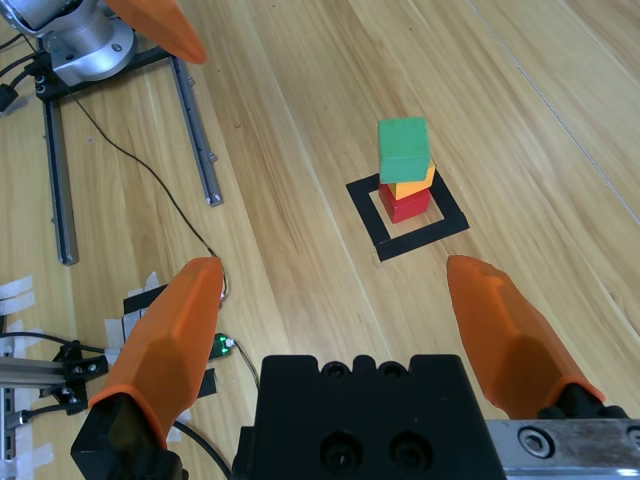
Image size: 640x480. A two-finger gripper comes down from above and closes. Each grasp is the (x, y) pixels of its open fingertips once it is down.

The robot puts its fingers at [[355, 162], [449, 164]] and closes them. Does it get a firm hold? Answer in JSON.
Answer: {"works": true}

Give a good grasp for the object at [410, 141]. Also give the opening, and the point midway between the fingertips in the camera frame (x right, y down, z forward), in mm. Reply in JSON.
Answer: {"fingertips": [[366, 161], [436, 156]], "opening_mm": 63, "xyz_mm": [74, -81, 354]}

